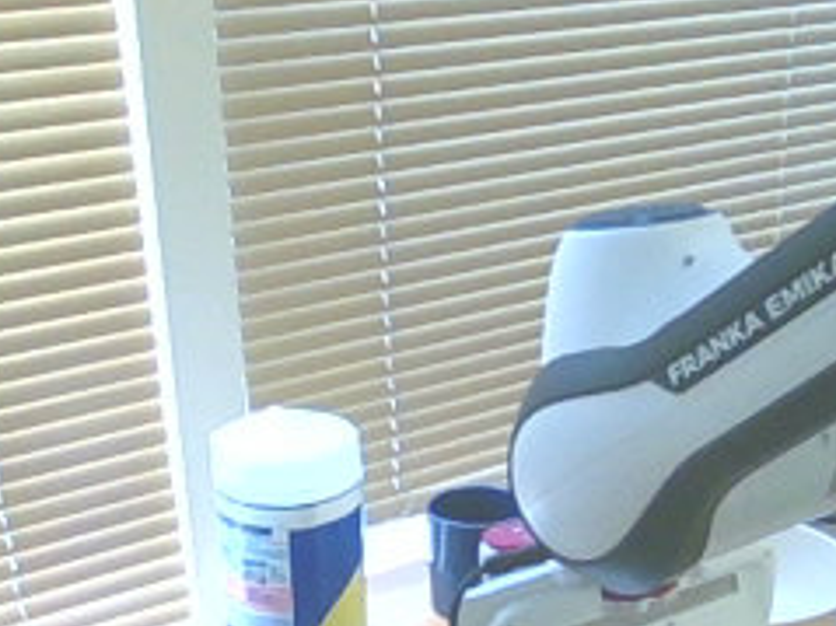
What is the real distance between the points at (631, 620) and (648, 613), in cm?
1.2
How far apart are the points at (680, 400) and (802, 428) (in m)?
0.047
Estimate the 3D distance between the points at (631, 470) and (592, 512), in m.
0.025
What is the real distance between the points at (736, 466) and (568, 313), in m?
0.173
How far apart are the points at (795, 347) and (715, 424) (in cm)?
4.3
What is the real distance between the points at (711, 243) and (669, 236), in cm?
2.0
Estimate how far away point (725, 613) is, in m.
0.753
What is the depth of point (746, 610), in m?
0.760
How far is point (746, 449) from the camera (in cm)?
48.7
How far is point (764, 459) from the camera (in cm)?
49.1
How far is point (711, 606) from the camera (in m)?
0.746
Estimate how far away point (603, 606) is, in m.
0.706
